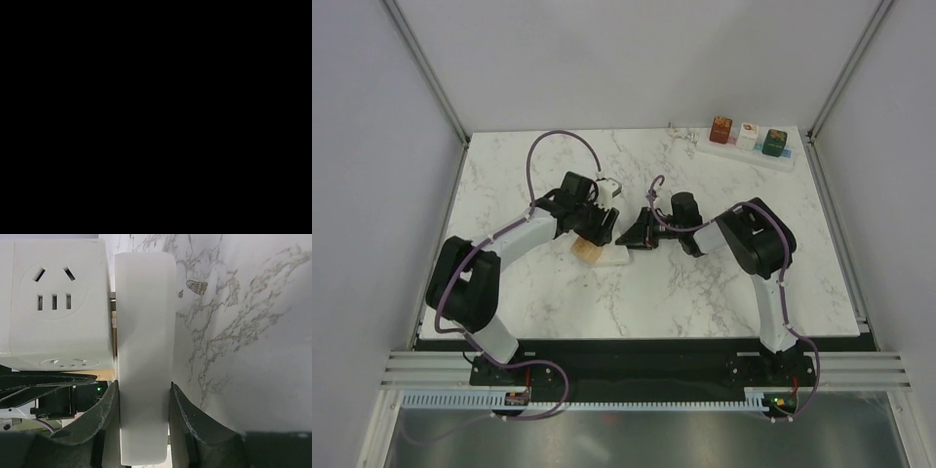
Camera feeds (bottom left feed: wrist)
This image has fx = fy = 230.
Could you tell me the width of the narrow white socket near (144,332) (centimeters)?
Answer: 2.8
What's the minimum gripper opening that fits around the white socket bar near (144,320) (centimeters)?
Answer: 2.8
